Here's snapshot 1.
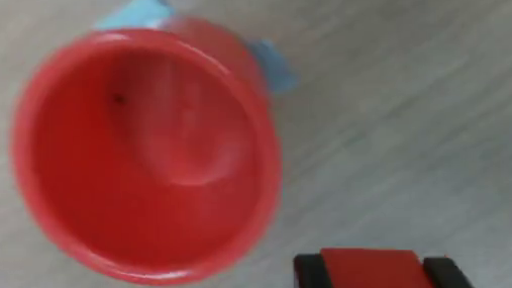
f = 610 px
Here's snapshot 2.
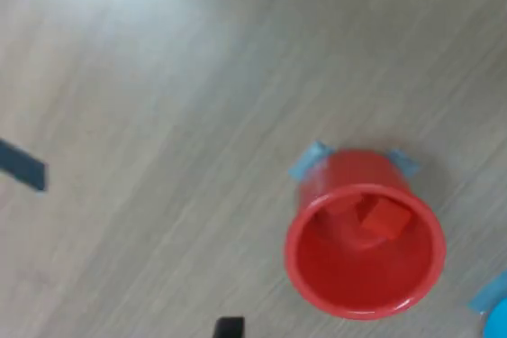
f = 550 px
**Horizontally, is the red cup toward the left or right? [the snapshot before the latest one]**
left

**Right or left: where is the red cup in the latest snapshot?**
right

